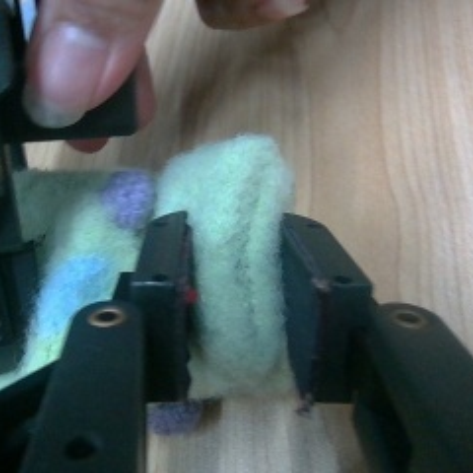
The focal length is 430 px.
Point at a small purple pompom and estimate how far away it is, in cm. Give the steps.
Pixel: (127, 196)
Edge pixels: (103, 200), (152, 200)
Size in the image = 152 - 103 = 49 px
True size ~ 1.2 cm
Depth = focal length * true size / size in the image = 430 * 1.2 / 49 = 10.5 cm
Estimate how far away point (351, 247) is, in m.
0.109
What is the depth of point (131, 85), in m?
0.103
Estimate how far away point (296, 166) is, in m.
0.127
